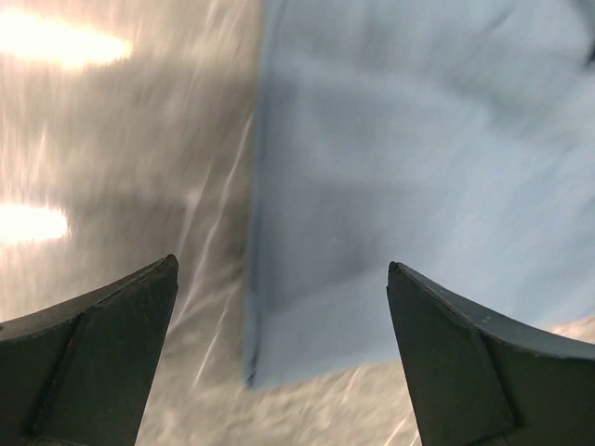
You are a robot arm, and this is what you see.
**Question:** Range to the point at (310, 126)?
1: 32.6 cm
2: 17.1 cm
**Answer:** 2

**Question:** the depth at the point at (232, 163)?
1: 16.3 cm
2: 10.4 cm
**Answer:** 1

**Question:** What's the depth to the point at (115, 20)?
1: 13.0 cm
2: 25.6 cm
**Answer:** 1

